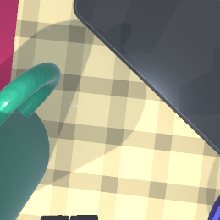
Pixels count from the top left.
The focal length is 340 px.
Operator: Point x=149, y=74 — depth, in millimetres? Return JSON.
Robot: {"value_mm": 222}
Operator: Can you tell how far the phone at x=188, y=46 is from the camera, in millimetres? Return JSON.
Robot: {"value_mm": 221}
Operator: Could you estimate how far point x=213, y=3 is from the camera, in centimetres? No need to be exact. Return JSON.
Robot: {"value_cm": 22}
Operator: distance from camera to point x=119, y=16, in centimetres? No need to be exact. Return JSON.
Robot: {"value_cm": 22}
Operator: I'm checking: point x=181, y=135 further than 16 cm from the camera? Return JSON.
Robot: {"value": true}
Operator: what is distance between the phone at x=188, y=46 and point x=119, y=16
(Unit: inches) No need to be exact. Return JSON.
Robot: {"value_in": 2}
